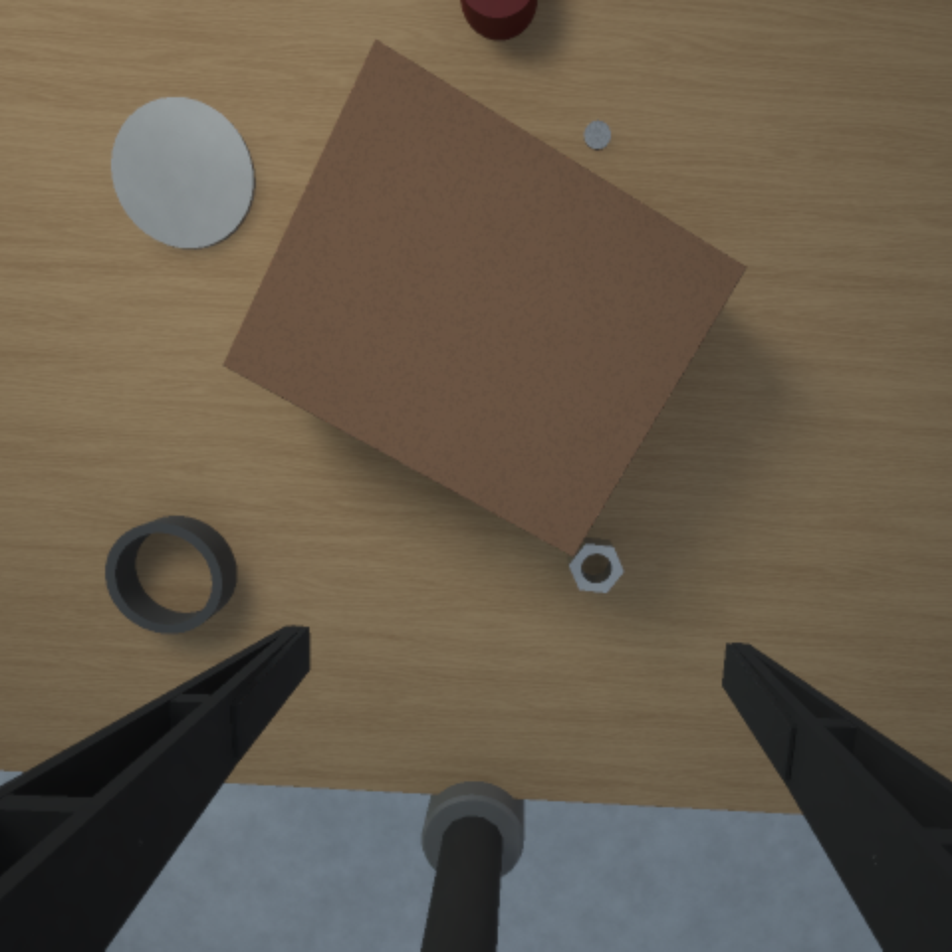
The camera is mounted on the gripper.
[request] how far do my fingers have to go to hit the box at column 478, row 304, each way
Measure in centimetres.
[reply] 2.9 centimeters left, 10.4 centimeters up and 26.1 centimeters forward.
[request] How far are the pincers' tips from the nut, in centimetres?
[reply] 35.9 centimeters.
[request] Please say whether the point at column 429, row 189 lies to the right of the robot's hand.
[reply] No.
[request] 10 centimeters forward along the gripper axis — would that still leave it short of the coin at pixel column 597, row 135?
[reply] Yes.
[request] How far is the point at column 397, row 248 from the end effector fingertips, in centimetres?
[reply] 30.5 centimeters.
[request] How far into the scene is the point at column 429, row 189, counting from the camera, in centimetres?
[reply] 34.5 centimeters.
